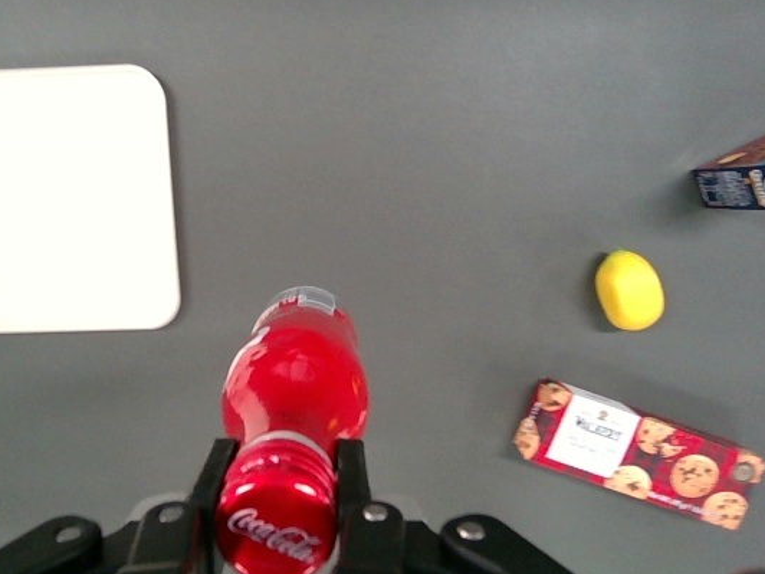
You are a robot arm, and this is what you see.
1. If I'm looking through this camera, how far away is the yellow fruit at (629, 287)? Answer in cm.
around 53.9 centimeters
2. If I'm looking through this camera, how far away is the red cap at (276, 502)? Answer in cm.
around 12.7 centimeters
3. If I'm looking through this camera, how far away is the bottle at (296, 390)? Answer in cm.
around 17.9 centimeters
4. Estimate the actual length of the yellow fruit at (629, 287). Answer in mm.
around 81 millimeters
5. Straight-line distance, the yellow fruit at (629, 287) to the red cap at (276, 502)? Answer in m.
around 0.522 meters
